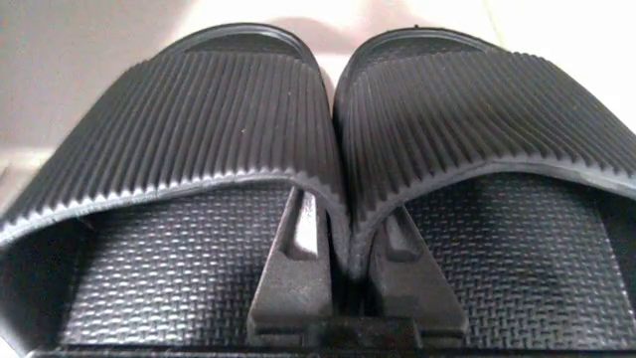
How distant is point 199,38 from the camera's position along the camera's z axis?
0.162 metres

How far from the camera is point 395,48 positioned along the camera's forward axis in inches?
6.40
